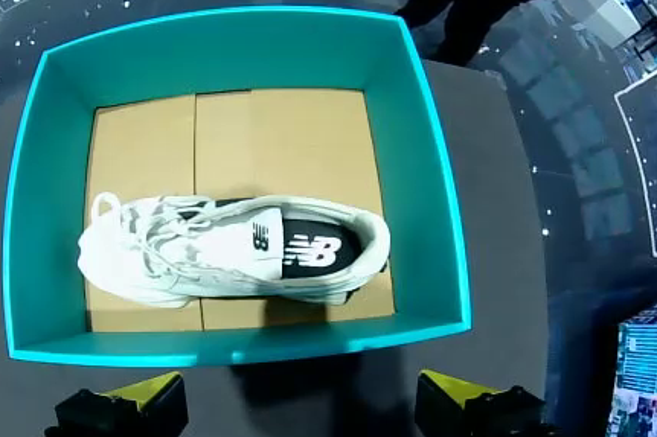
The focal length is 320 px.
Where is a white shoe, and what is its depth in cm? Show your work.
Pixel: (233, 247)
Endpoints: (233, 297), (235, 200)
Size in the image = sqrt((235 - 233)^2 + (297 - 200)^2) = 97 px
True size ≈ 7.6 cm
Depth = focal length * true size / size in the image = 320 * 7.6 / 97 = 25.1 cm
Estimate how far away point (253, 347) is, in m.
0.212
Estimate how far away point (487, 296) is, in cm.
37.8
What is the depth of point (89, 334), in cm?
29.6
